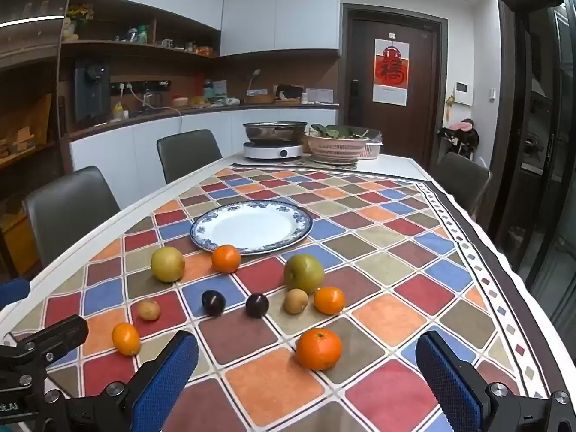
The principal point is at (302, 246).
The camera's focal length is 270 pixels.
(1) With axes x right, y down, z forward, give the vector in centimeters that goes from the camera to the green apple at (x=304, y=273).
Solution: (-0.3, 2.1, 29.8)
